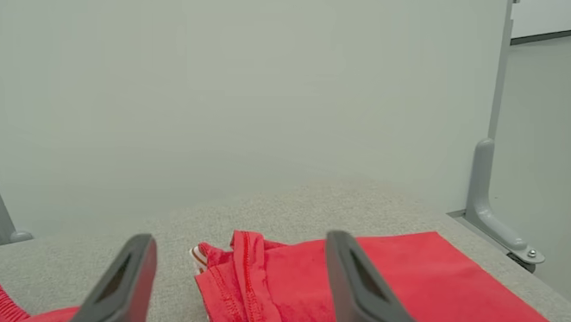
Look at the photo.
Am I right that the point at <378, 254> is closer to the camera than the point at <297, 34>, or not? True or false?
=> True.
How far off is the point at <212, 236> from whoever took this picture? Give it in inches. Digits only.
=> 16.2
distance the point at <378, 254> and the point at <297, 34>
Give it in inches. Digits only.
=> 20.8
is the point at <135, 260> more distant from the lens than the point at <228, 140>
True or false?
=> False.
Work out how far the point at <436, 57> is from the camera's viewpoint. Give it in inches. Digits only.
=> 33.5
Checking: how far is the point at <228, 140> from the point at <135, 260>? Give it in inches. Digits only.
=> 27.5
How far is the point at <279, 16> from where the picture was taken? Give it in inches. Digits only.
=> 29.2
